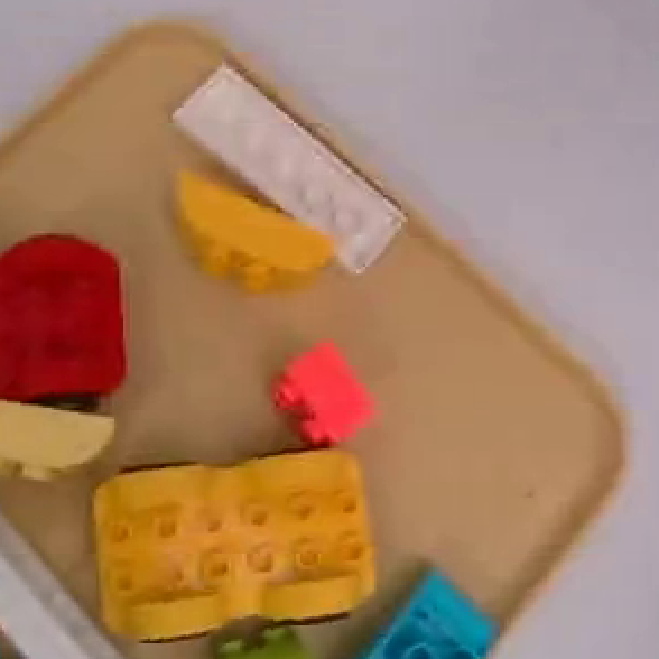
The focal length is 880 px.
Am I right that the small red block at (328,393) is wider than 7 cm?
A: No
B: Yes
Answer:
A
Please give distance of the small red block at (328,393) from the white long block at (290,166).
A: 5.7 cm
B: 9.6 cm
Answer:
B
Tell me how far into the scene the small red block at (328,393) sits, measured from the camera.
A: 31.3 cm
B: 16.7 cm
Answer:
A
